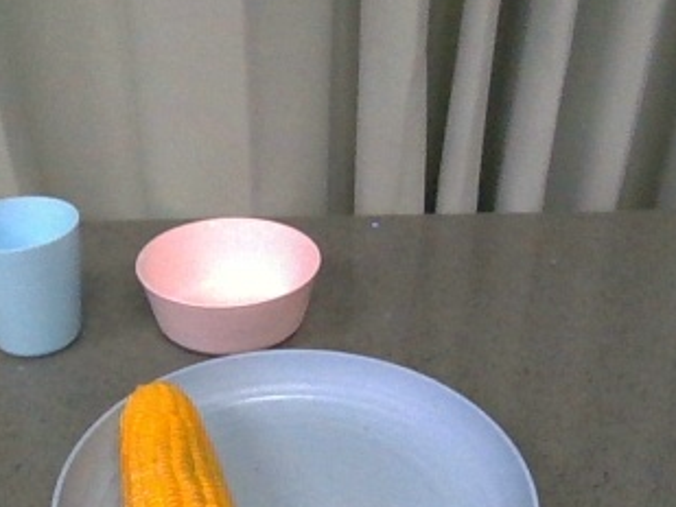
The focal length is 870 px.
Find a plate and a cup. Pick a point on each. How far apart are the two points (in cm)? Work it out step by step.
Plate: at (386, 497), depth ≈ 42.8 cm
Cup: at (5, 274), depth ≈ 50.3 cm
Gap in the image plane ≈ 24.1 cm
Depth gap = 50.3 - 42.8 = 7.5 cm
Distance = √(gap in the image plane² + depth gap²) = √(24.1² + 7.5²) = 25.2 cm
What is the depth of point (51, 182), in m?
0.718
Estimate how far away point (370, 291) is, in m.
0.606
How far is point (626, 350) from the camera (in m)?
0.544
